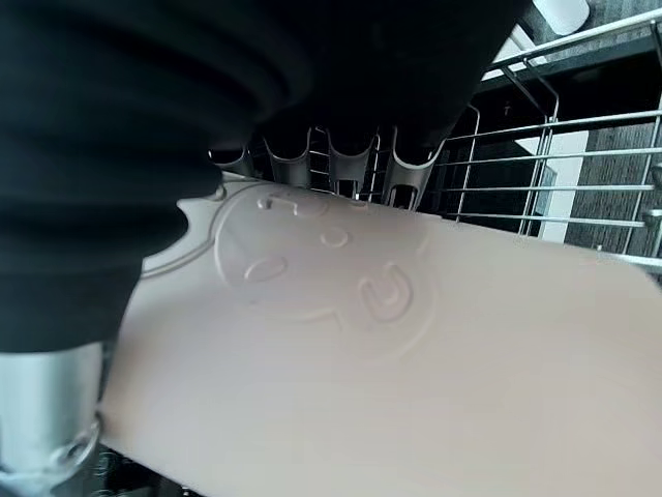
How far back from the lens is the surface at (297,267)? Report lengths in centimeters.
about 8.4 cm
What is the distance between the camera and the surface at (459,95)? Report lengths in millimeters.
about 74 mm
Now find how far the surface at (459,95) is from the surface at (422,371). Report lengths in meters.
about 0.062 m
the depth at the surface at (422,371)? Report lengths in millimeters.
about 71 mm
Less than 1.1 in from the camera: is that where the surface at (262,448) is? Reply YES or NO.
NO
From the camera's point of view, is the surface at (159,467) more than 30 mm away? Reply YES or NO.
YES
